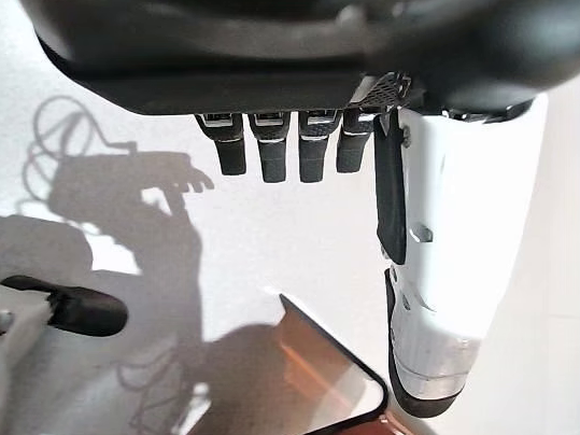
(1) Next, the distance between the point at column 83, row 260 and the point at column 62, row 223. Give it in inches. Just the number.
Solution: 2.6
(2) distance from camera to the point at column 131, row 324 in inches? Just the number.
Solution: 23.3
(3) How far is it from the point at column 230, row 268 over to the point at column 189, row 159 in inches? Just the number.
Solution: 8.7
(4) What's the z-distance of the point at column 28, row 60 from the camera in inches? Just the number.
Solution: 21.2
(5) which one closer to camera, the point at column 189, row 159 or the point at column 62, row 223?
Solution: point at column 62, row 223
